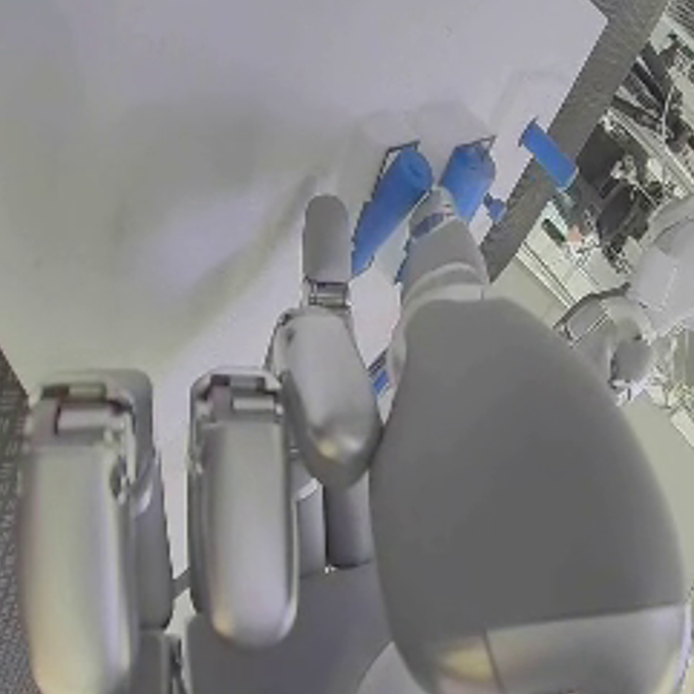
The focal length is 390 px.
In camera coordinates, point <611, 10> has a depth of 23.1 centimeters.
Of the two, point <286, 53> and point <663, 84>, the farther is point <663, 84>.
Comparing point <681, 496> and point <179, 338>, the more distant object is point <681, 496>.
Measured point to point, point <139, 243> and point <286, 53> are 5.1 centimeters apart.
Looking through the camera, point <139, 243> is about 8.7 centimeters away.
Measured from the camera, point <456, 139> is 13.7 centimeters away.
